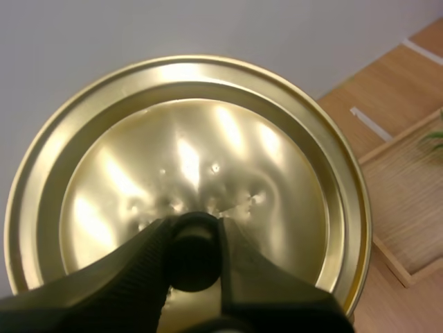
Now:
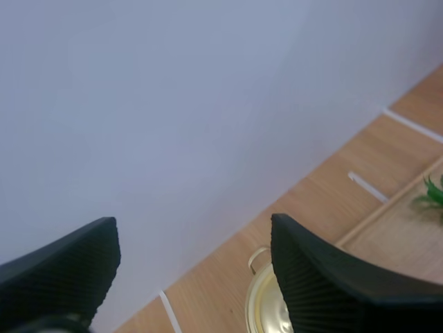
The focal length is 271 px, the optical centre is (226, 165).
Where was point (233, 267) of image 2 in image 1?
hidden
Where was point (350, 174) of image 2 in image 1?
[353, 109]
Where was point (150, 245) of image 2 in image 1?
hidden
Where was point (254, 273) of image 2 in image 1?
hidden
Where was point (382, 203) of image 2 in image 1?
[384, 141]
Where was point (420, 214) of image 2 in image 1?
[428, 155]
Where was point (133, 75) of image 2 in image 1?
out of view
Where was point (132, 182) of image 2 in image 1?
[75, 60]
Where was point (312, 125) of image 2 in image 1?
[316, 38]
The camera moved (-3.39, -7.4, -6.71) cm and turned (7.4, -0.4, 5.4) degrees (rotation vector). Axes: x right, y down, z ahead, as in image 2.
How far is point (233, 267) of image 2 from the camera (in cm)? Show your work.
Same point in image 1: hidden, so can't triangulate
Estimated depth ≈ 52.3 cm
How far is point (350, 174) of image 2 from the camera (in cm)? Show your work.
Same point in image 1: (353, 109)
Lens distortion: small
With the camera's turn undone = (353, 109) rotated by (-7.4, 0.4, -5.4) degrees = (349, 133)
Parallax in y = 133 - 174 = -41 px
Pixels from centre = 133 - 165 = -32 px
Depth = (focal length · move down - pixels from centre · move ahead) / parallax = (271 · (-7.4) - (-32) · (-6.71)) / (-41) = (-2005.4 - 214.72) / (-41) = -2220.12 / (-41) = 54.1 cm
